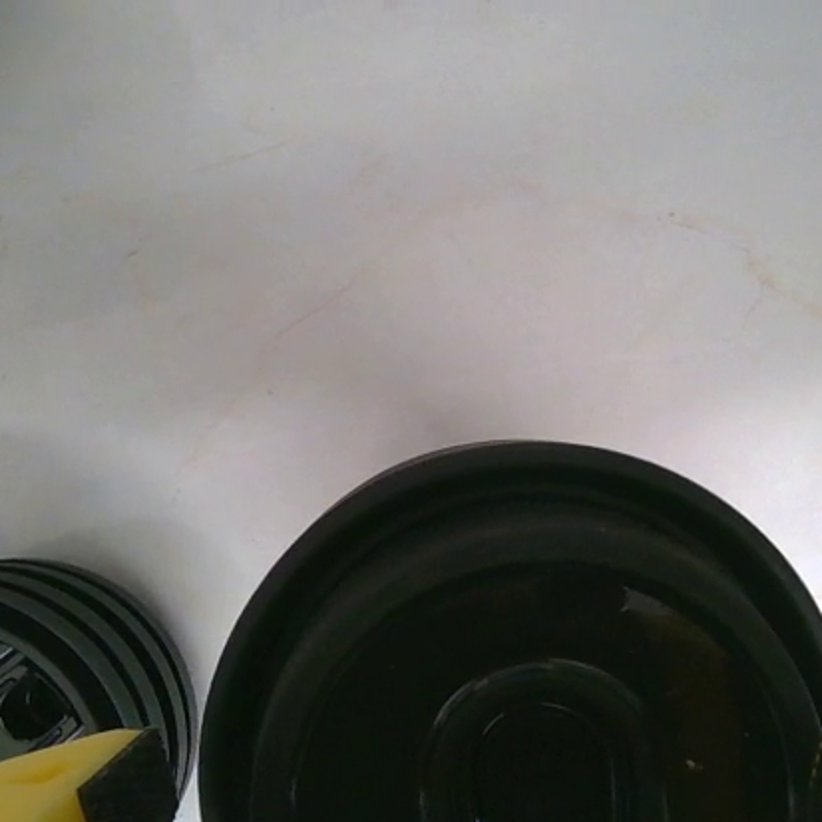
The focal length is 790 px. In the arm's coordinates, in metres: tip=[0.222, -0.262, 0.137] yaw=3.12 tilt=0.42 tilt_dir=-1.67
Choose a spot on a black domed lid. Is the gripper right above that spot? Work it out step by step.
Black domed lid: pixel (534, 721)
Going straight down, the gripper lands at: (486, 746)
Gap right in the image ~ 0.007 m
Gap up in the image ~ 0.003 m
Image right, in the arm's axes = (cos(yaw), sin(yaw)) = (cos(3.12), sin(3.12)) = (-1.000, 0.022)
Image up, in the arm's axes = (-sin(yaw), cos(yaw)) = (-0.022, -1.000)
Move = gap right * image right + gap up * image up = 0.007 * (-1.000, 0.022) + 0.003 * (-0.022, -1.000) = (-0.007, -0.003) m
Target = tip + move = (0.222, -0.262) + (-0.007, -0.003) = (0.215, -0.265) m
Length of the move = sqrt((-0.007)**2 + (-0.003)**2) = 0.008 m
Lined up (within 0.02 m)? 0.008 < 0.02, so yes
